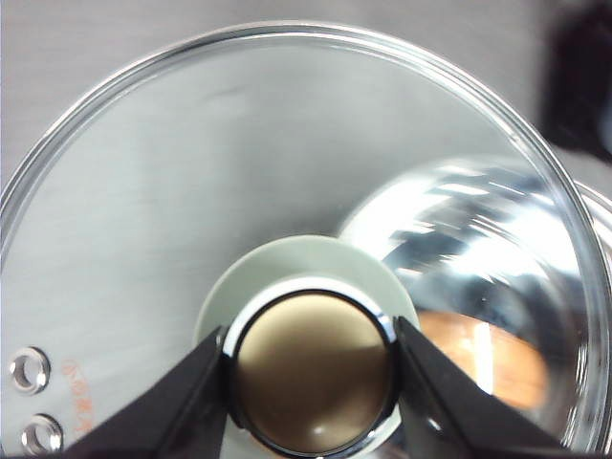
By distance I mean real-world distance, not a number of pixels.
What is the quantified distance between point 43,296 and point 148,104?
0.203m

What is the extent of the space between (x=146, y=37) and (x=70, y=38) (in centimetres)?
7.6

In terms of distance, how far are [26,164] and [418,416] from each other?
160mm

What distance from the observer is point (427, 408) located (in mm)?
86

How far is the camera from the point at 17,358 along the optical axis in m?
0.377

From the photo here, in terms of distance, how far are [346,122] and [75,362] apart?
1.088ft

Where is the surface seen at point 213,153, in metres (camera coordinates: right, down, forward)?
(-0.102, -0.073, 0.422)

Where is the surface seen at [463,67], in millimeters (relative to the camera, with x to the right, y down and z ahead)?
(150, -167, 451)

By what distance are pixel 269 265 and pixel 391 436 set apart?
3.34 inches

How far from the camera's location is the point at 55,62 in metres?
0.434

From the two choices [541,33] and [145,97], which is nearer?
[145,97]

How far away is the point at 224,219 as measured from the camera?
410 mm

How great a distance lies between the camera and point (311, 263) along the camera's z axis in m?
0.125

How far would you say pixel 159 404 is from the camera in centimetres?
8.1

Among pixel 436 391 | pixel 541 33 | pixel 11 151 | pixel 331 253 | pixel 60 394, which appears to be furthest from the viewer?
pixel 541 33

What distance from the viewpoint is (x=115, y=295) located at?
39.2 cm

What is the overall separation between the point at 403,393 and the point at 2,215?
156 millimetres

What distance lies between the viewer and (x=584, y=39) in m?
0.416

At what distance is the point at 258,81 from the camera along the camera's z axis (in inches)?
17.25

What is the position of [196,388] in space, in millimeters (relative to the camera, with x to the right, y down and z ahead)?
(-24, 32, 87)

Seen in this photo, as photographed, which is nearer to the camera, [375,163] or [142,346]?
[142,346]

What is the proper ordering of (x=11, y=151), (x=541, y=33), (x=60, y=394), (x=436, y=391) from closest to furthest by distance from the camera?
(x=436, y=391)
(x=60, y=394)
(x=11, y=151)
(x=541, y=33)

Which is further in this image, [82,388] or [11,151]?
[11,151]
